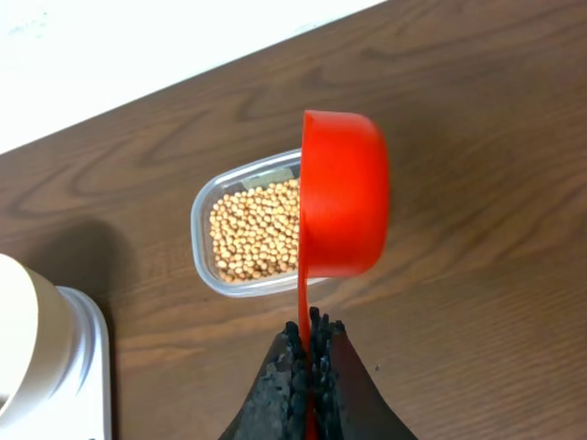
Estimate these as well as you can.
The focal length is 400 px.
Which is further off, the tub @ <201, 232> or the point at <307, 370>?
The tub @ <201, 232> is farther.
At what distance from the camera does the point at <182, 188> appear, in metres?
About 0.466 metres.
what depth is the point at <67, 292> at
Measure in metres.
Approximately 0.421 metres.
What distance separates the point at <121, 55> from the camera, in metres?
Approximately 0.478 metres.
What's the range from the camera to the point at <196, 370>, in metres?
About 0.381 metres.
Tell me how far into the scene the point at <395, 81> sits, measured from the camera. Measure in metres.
0.449 metres or so.
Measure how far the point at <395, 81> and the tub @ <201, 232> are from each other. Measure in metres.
Close to 0.277 metres.
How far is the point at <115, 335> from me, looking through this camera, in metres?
Maybe 0.417 metres.
